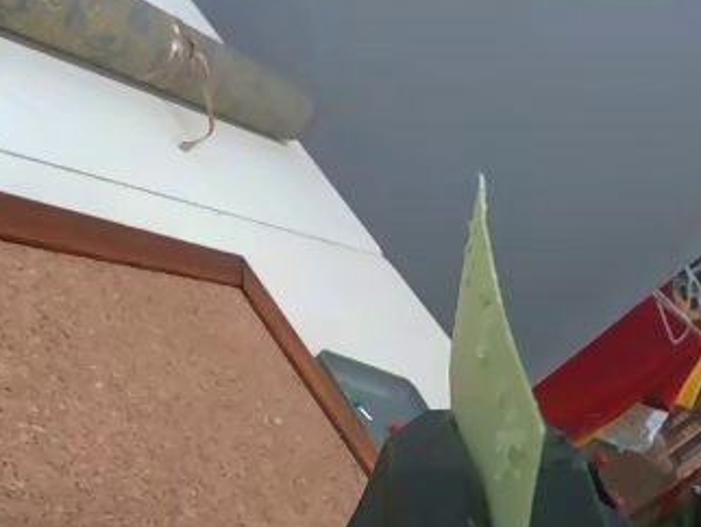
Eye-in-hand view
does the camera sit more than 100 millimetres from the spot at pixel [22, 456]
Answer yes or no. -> Yes
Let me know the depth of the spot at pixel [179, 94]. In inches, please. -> 18.9 inches
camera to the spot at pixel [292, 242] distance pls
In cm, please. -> 47.9 centimetres
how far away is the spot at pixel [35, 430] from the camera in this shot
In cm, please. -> 19.1 centimetres
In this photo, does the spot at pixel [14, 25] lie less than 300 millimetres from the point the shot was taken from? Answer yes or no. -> No
